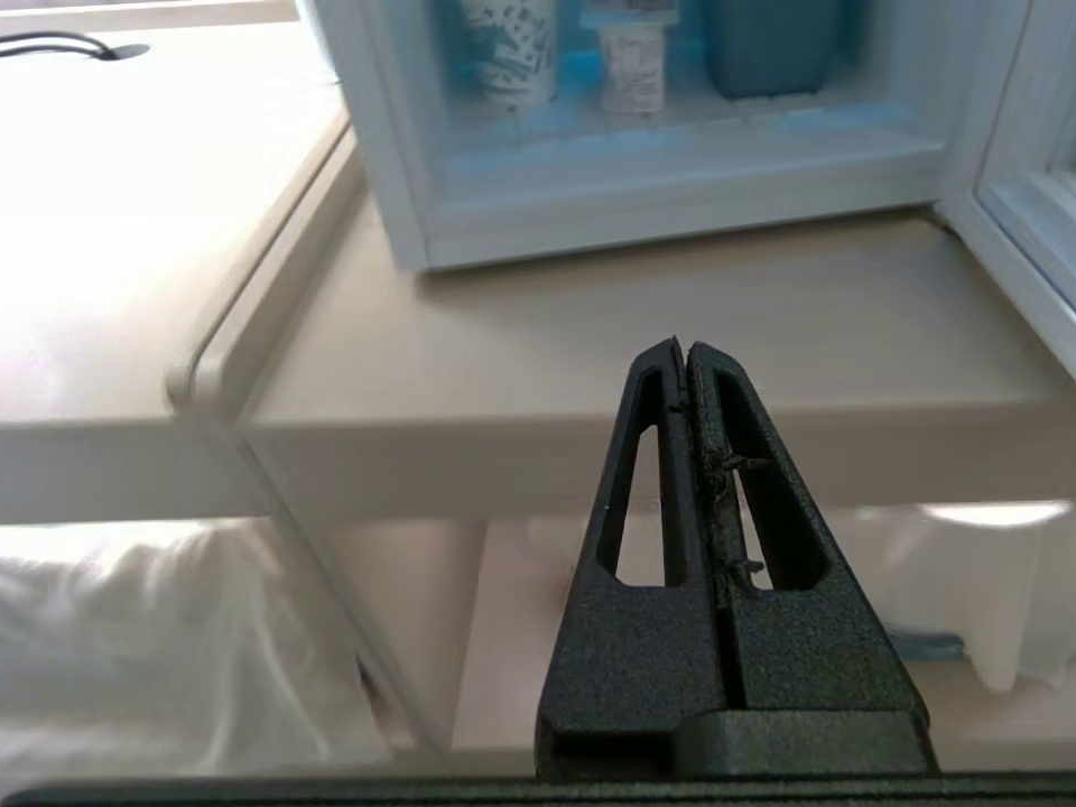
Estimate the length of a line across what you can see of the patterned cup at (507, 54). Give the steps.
True size ≈ 5.1 cm
Endpoints: (478, 54), (553, 54)
Size in the image = 553 - 478 = 75 px
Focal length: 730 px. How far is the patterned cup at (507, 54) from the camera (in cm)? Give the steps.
Distance from the camera = focal length * true size / size in the image = 730 * 5.1 / 75 = 49.6 cm
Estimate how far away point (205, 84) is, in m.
0.730
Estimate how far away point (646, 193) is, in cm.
44.4
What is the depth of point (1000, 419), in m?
0.380
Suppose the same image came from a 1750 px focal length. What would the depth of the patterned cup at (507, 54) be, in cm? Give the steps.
Distance from the camera = focal length * true size / size in the image = 1750 * 5.1 / 75 = 119.0 cm
